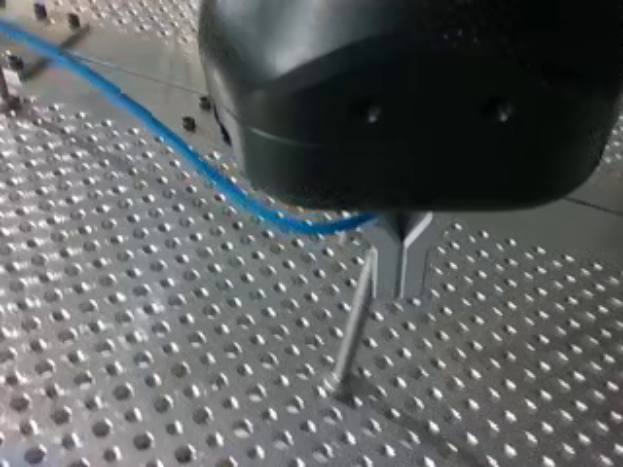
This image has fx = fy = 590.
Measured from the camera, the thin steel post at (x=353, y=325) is 27 cm away.
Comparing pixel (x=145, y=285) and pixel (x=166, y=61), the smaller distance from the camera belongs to pixel (x=145, y=285).
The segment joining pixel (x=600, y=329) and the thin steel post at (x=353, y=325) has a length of 18 cm.
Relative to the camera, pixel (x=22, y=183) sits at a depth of 39 cm.
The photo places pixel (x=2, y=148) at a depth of 41 cm.
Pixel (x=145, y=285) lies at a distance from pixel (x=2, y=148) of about 15 cm.
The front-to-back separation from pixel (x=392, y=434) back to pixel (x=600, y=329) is 7 cm.
